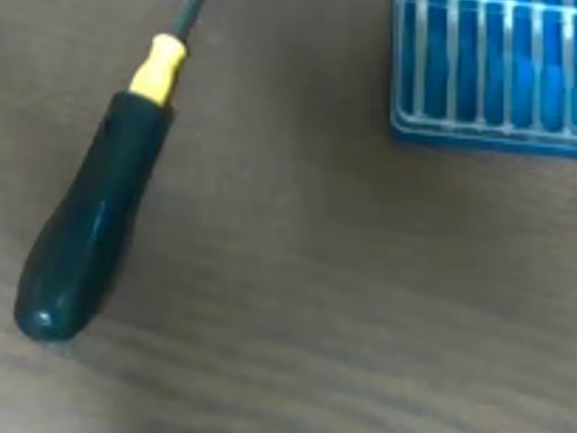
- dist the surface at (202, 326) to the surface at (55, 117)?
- 7.9 cm
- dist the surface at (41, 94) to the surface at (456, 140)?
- 13.1 cm
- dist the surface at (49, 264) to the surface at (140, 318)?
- 3.1 cm
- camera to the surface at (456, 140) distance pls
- 29.4 cm
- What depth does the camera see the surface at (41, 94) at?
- 29.2 cm
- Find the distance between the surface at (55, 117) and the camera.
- 29.0 cm
